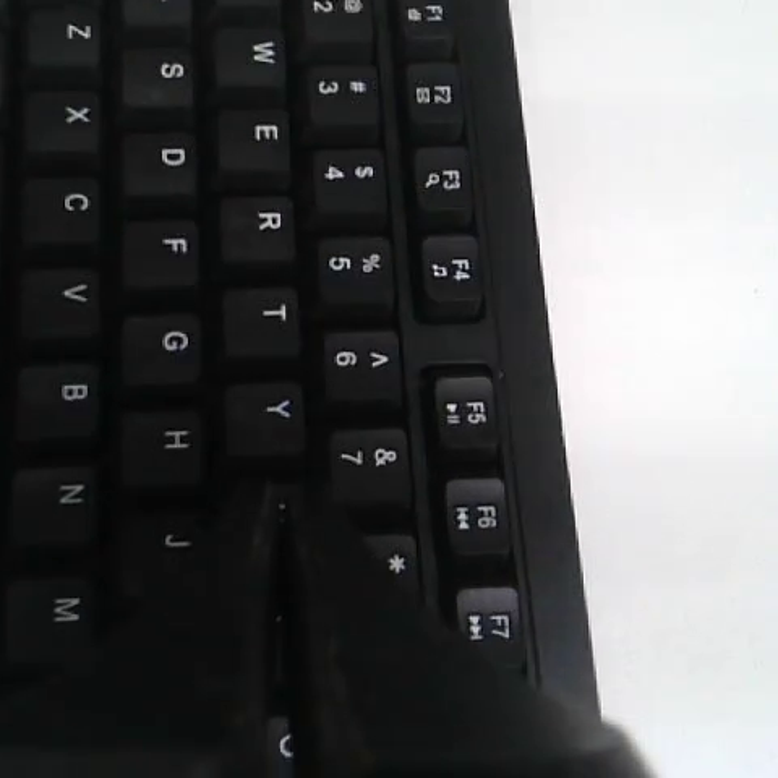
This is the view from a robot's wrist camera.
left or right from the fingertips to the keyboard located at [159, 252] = left
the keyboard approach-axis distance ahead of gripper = 2.1 in
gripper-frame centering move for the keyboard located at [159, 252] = left 0.9 in / up 1.5 in
